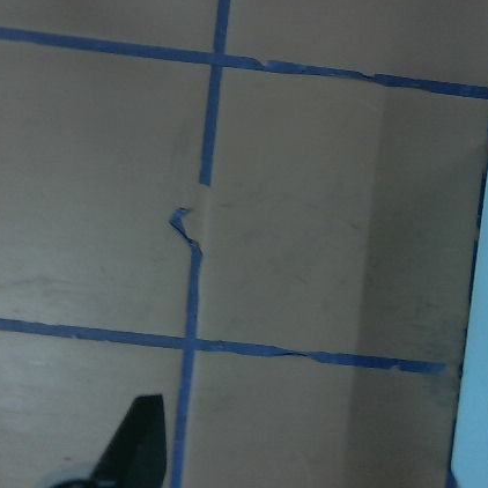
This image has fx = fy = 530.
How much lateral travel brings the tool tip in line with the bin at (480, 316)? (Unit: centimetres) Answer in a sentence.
To be in line with the bin at (480, 316), the fingertips should slide 14.5 cm to the right.

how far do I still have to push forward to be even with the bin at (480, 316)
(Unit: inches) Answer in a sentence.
Looking down the gripper's axis, the fingertips are behind the bin at (480, 316) by 10.6 in.

